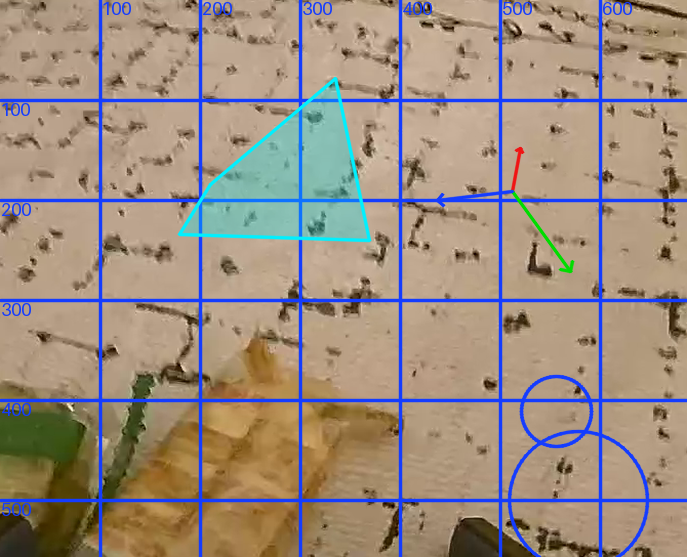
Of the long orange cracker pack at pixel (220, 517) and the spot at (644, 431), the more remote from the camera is the spot at (644, 431).
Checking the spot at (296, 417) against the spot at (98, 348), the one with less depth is the spot at (296, 417).
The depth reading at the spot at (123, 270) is 0.229 m.
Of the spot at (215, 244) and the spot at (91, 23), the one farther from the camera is the spot at (91, 23).
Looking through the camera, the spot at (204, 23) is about 0.328 m away.
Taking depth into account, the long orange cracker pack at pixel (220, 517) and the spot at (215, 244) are 0.106 m apart.
